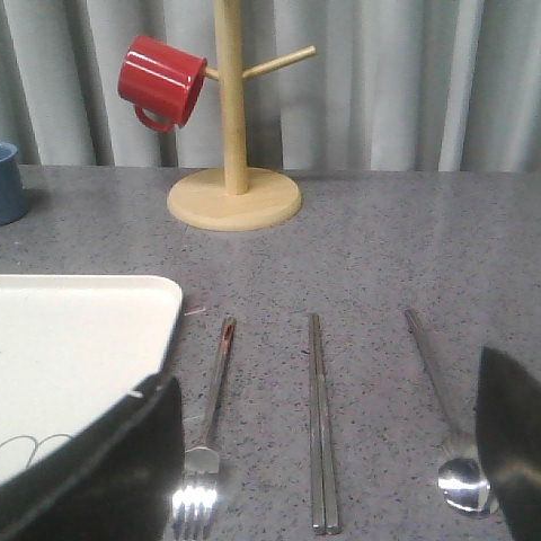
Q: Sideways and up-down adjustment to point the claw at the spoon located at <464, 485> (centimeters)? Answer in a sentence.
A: You'd go 7.8 centimetres to the right and 16.4 centimetres down.
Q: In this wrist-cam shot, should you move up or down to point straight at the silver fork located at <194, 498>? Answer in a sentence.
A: Go down.
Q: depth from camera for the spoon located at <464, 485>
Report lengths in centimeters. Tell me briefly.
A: 32.1 centimetres.
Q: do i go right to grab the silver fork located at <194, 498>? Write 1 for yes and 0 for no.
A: 0
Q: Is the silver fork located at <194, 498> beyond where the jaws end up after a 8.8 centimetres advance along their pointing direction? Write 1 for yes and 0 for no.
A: 1
